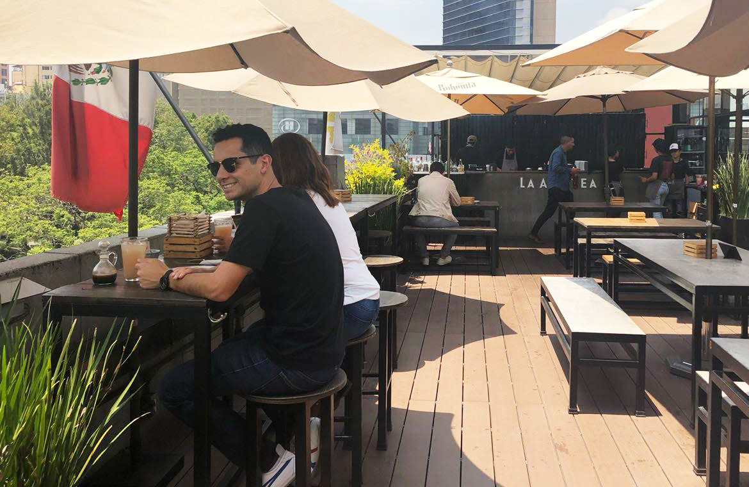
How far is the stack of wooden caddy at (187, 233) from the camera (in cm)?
325.6
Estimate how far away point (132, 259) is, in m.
2.727
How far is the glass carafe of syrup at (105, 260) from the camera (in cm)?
260.9
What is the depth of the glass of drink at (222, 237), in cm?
341.8
